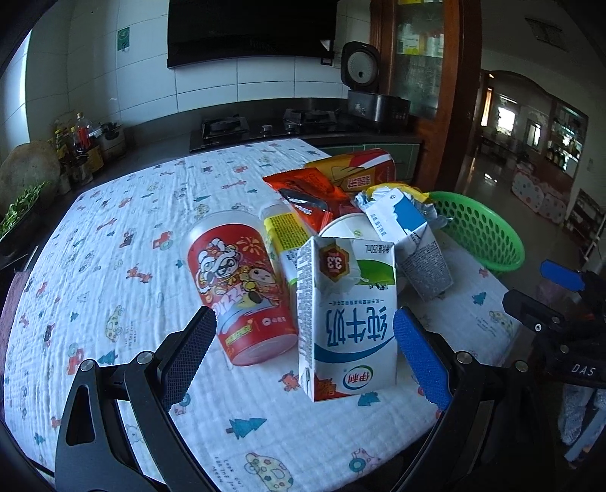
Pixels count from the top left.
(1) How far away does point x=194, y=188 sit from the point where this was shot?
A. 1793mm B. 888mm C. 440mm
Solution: C
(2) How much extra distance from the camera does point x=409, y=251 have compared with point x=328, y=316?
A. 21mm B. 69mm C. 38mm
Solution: C
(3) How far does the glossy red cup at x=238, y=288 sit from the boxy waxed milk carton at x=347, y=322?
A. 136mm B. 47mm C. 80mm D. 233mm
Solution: C
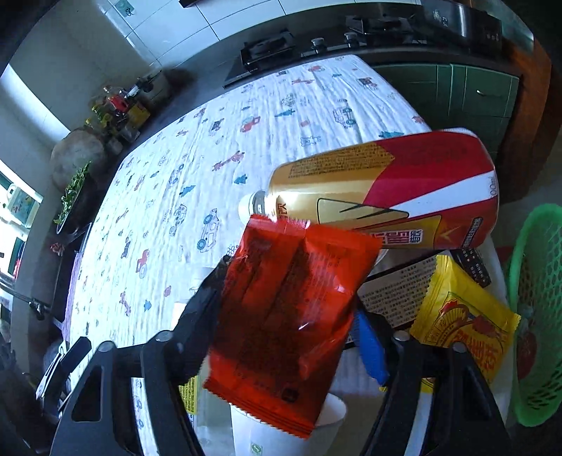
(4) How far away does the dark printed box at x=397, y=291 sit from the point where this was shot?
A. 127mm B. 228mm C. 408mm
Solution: A
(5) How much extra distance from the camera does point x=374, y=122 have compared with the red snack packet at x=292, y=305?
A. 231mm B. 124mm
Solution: B
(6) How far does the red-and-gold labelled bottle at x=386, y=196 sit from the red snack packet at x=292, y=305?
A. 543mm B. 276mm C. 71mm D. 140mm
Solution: C
